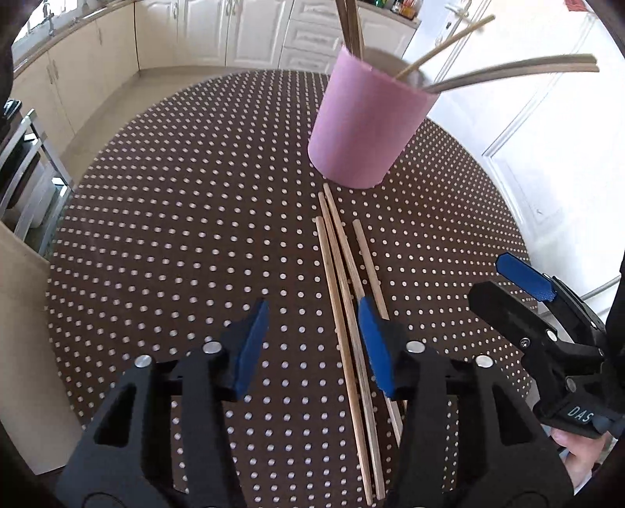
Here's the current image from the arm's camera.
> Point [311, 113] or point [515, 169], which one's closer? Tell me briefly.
Point [311, 113], I think.
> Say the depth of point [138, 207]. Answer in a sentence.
Point [138, 207] sits about 156 mm away.
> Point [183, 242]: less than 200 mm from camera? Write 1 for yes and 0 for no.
1
